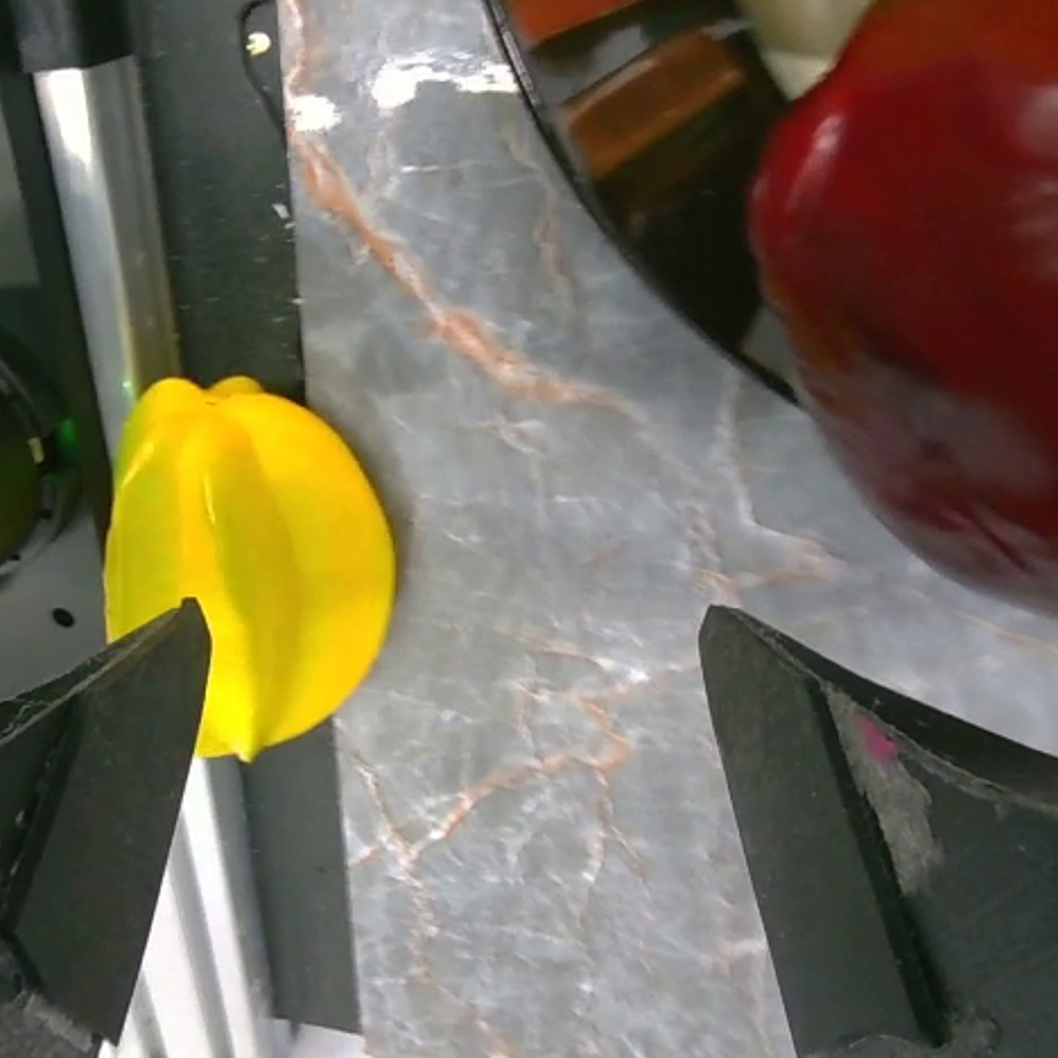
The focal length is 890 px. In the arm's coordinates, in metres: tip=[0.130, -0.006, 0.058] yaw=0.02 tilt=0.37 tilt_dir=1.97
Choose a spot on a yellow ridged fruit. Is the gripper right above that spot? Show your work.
Yellow ridged fruit: at (254, 561)
Where the gripper would land: (488, 491)
Error right in the image ≈ -0.042 m
Error up in the image ≈ 0.000 m
Image right, in the arm's axes = (cos(yaw), sin(yaw)) = (cos(0.02), sin(0.02)) = (1.000, 0.020)
Image up, in the arm's axes = (-sin(yaw), cos(yaw)) = (-0.020, 1.000)
Move = error right × image right + error up × image up = -0.042 × (1.000, 0.020) + 0.000 × (-0.020, 1.000) = (-0.042, -0.001) m
Goal = tip + move = (0.130, -0.006) + (-0.042, -0.001) = (0.088, -0.007) m
Distance to move = √((-0.042)² + (-0.001)²) = 0.042 m
Lined up (within 0.02 m)? 0.042 ≥ 0.02, so no
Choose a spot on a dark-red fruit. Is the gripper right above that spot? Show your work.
Dark-red fruit: at (989, 267)
Where the gripper would land: (488, 491)
Error right in the image ≈ 0.058 m
Error up in the image ≈ 0.070 m
Image right, in the arm's axes = (cos(yaw), sin(yaw)) = (cos(0.02), sin(0.02)) = (1.000, 0.020)
Image up, in the arm's axes = (-sin(yaw), cos(yaw)) = (-0.020, 1.000)
Move = error right × image right + error up × image up = 0.058 × (1.000, 0.020) + 0.070 × (-0.020, 1.000) = (0.057, 0.071) m
Goal = tip + move = (0.130, -0.006) + (0.057, 0.071) = (0.187, 0.065) m
Distance to move = √(0.057² + 0.071²) = 0.091 m
Lined up (within 0.02 m)? 0.091 ≥ 0.02, so no
